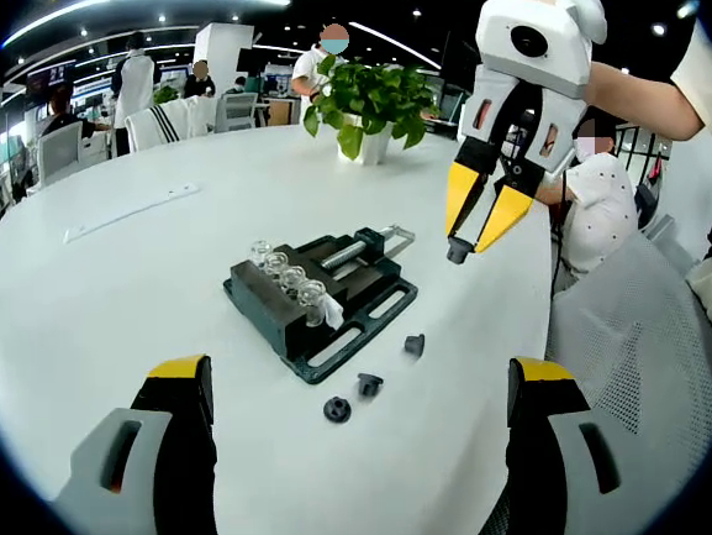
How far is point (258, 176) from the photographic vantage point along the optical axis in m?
0.51

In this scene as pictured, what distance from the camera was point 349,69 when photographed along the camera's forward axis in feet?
1.75

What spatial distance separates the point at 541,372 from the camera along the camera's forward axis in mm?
79

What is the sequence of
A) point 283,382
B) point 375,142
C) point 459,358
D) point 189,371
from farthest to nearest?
point 375,142, point 459,358, point 283,382, point 189,371

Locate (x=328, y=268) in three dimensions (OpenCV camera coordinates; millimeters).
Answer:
(-24, 1, 235)

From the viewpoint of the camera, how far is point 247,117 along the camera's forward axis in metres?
2.71

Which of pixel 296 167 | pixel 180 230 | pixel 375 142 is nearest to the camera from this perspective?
pixel 180 230

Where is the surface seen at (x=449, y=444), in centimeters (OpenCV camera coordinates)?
(6.5, 12.6, 14.6)

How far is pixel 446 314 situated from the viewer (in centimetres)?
25.5

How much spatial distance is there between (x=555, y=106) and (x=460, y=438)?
9.22 inches

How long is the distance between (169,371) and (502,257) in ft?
1.39

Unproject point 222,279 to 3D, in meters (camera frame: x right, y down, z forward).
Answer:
(-0.139, 0.015, 0.249)

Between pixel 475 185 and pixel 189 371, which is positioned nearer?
pixel 189 371

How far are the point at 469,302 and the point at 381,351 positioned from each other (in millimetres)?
128

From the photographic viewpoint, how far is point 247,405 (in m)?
0.15

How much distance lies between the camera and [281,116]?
3.90 m

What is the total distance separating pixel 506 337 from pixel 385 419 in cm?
15.6

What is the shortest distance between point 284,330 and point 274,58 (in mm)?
6511

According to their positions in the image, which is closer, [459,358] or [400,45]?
[459,358]

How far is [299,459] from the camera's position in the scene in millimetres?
130

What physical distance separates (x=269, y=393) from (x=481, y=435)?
6.29 inches

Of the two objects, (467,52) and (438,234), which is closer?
(438,234)

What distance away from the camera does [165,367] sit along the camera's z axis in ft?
0.26
